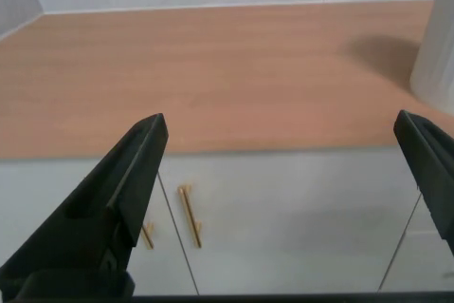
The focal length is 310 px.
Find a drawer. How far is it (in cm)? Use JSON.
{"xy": [303, 213], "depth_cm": 45.9}
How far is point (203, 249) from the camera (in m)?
0.530
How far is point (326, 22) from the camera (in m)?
0.680
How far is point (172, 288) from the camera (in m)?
0.634
